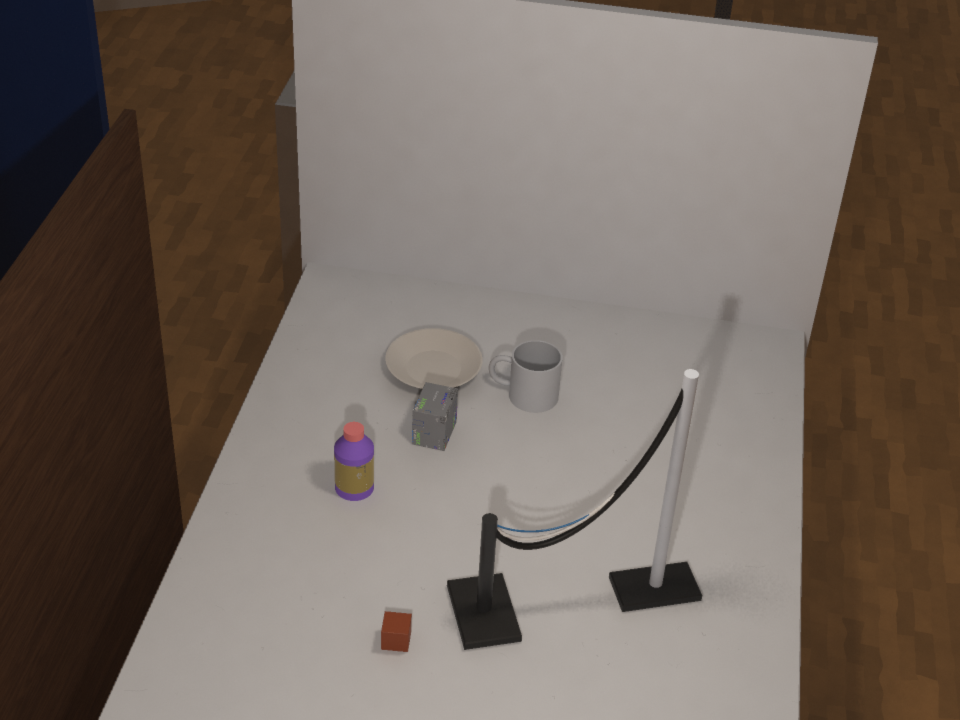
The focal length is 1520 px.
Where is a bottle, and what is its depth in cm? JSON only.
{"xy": [354, 463], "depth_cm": 221.9}
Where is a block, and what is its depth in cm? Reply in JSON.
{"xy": [396, 631], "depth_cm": 202.8}
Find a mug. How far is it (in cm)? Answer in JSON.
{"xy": [532, 375], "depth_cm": 239.2}
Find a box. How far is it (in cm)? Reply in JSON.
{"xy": [434, 416], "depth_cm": 232.0}
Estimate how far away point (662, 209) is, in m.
2.534
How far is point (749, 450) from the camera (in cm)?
239.3
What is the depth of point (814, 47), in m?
2.307
